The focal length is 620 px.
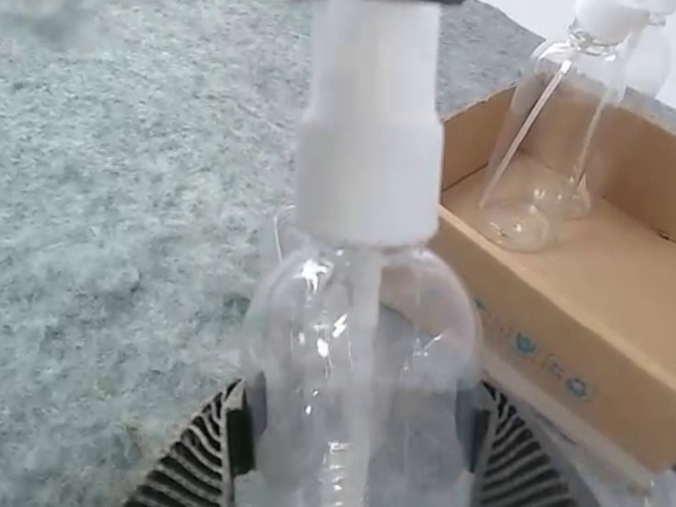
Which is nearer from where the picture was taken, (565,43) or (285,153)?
(565,43)

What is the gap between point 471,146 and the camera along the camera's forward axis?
1.045ft

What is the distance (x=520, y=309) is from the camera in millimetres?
213

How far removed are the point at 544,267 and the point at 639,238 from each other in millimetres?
66

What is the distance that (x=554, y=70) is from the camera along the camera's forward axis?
0.249 meters

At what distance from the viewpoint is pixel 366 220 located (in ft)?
0.328

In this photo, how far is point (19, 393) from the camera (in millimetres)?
217

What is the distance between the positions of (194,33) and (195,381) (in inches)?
10.12

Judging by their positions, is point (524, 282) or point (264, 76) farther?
point (264, 76)

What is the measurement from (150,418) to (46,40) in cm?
25.4

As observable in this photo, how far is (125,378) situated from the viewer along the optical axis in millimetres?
225

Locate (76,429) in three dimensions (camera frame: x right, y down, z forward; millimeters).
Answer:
(-85, 58, 210)

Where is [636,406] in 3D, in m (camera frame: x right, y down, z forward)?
(0.097, 0.050, 0.195)

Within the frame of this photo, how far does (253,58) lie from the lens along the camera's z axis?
39.3 cm

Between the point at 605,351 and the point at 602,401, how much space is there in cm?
2.5

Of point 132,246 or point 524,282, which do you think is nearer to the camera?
point 524,282

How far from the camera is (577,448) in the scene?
0.727ft
